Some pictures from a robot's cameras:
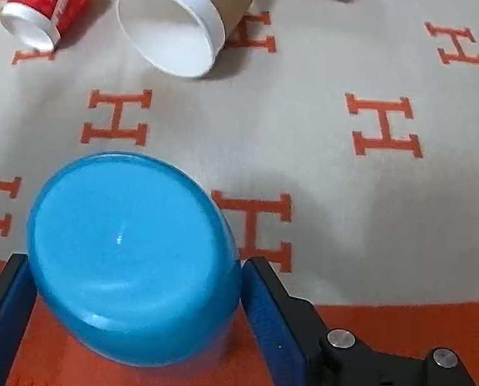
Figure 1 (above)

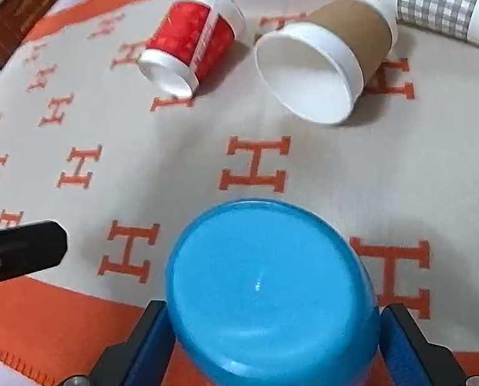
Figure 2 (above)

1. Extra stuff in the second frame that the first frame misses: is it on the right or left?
left
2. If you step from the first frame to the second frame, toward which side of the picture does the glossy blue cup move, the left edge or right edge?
right edge
